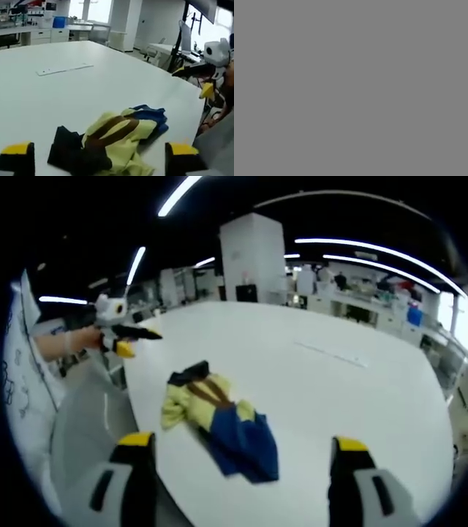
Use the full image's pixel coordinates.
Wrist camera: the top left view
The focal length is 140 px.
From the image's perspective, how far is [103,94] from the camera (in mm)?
473

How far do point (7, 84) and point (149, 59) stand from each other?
3.298 metres

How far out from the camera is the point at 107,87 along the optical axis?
0.519 meters

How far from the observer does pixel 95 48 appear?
108.2cm

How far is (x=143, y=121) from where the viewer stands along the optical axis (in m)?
0.296

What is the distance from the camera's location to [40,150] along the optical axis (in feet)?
0.730

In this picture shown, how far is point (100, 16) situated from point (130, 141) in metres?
6.228

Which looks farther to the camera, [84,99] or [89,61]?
[89,61]

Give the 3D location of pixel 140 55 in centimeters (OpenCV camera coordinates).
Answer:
(86.7, -113.4, 464.7)

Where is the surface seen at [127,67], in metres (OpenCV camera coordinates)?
(0.063, -0.121, 0.784)

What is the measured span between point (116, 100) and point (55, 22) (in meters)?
2.624

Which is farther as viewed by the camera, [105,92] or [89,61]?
[89,61]

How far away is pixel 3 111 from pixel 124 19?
4.616m

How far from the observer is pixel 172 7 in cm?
409.3

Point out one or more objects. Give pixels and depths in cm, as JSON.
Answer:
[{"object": "garment", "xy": [108, 143], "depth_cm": 23.8}, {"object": "thin pale strip", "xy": [65, 69], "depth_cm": 59.0}]

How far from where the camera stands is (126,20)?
410.9 centimetres

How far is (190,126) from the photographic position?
40.1 cm

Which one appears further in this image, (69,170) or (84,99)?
(84,99)
